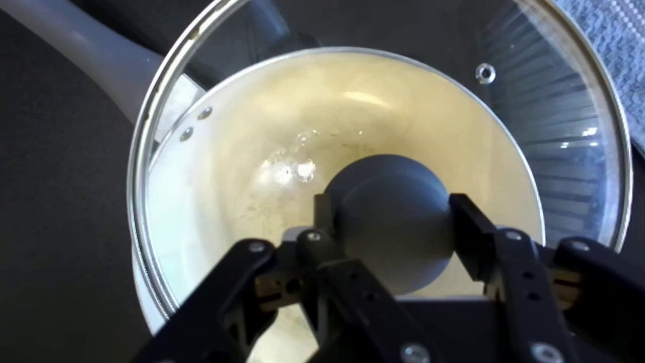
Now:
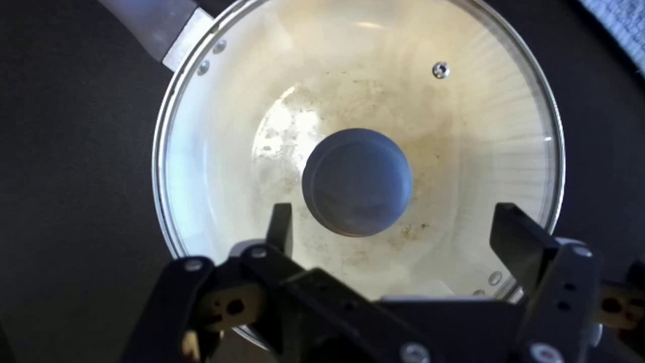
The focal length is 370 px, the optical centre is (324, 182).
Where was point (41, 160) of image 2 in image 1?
[7, 224]
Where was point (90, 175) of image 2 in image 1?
[62, 240]
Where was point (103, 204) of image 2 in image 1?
[76, 270]
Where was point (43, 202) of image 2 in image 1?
[9, 269]
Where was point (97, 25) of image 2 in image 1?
[70, 84]
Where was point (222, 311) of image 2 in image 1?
on the gripper
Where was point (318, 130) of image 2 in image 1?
[305, 195]
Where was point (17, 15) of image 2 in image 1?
out of view
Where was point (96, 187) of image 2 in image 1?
[68, 252]
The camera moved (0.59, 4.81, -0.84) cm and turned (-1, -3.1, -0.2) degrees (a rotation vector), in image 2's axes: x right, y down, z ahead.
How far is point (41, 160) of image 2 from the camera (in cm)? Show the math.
Same point in image 1: (7, 224)
Lens distortion: small
With the camera's turn undone = (7, 224) rotated by (1, 3.1, 0.2) degrees = (41, 215)
Parallax in y = 215 - 160 = 55 px
Pixels from centre = 215 - 182 = 33 px
Depth = (focal length * move down - pixels from centre * move ahead) / parallax = (370 * 4.81 - 33 * (-0.84)) / 55 = (1779.7 - (-27.72)) / 55 = 1807.42 / 55 = 32.9 cm
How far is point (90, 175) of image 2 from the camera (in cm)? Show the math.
Same point in image 1: (62, 240)
Lens distortion: small
With the camera's turn undone = (62, 240) rotated by (1, 3.1, 0.2) degrees = (91, 231)
Parallax in y = 231 - 175 = 56 px
Pixels from centre = 231 - 182 = 49 px
Depth = (focal length * move down - pixels from centre * move ahead) / parallax = (370 * 4.81 - 49 * (-0.84)) / 56 = (1779.7 - (-41.16)) / 56 = 1820.86 / 56 = 32.5 cm
